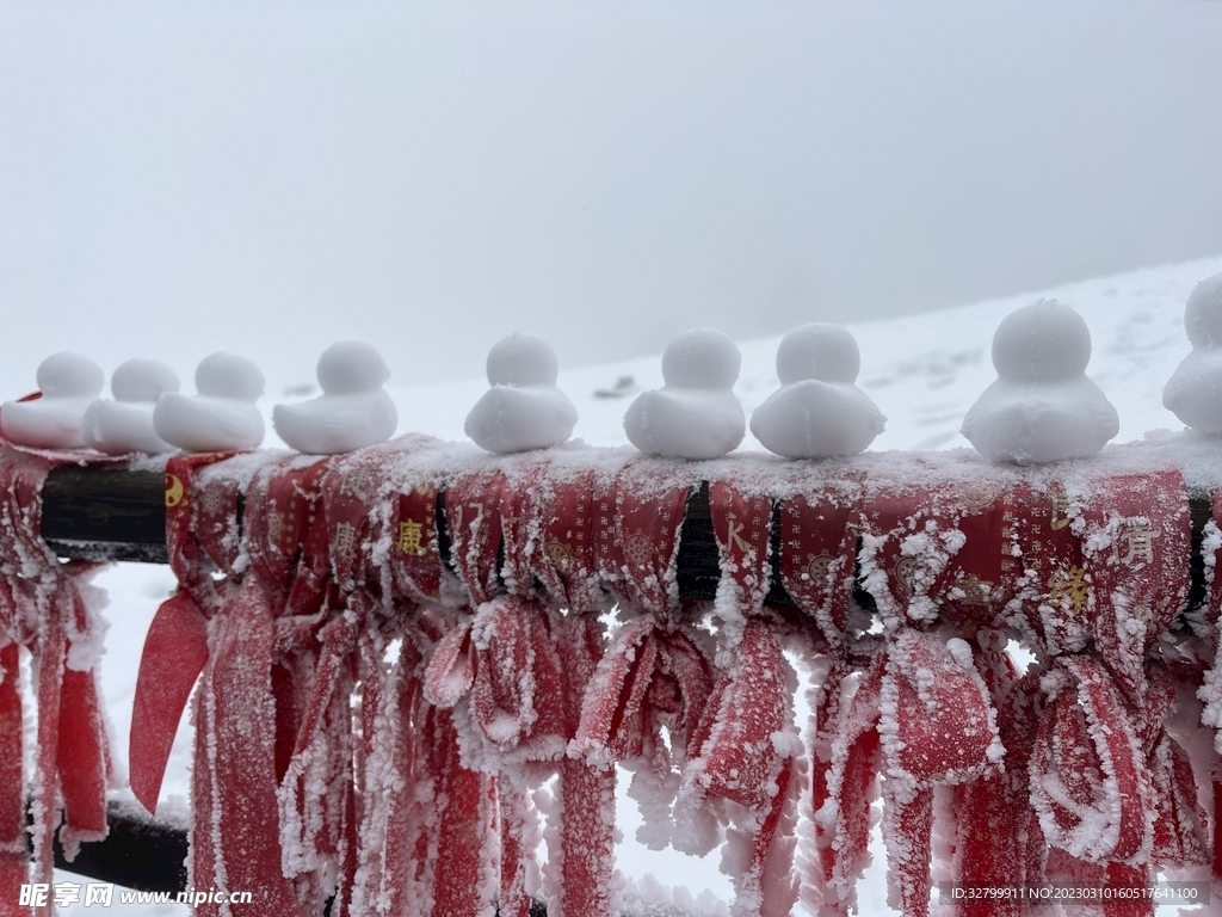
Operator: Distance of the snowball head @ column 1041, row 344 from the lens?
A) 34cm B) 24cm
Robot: A
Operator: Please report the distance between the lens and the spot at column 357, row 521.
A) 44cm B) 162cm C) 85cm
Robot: A
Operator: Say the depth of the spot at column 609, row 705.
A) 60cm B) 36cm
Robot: B
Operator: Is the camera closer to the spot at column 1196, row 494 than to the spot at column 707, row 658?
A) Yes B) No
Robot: A
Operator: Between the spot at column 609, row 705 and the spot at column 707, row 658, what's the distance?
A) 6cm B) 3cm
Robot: A
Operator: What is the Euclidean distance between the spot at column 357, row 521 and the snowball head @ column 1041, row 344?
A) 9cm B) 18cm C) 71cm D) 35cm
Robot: D
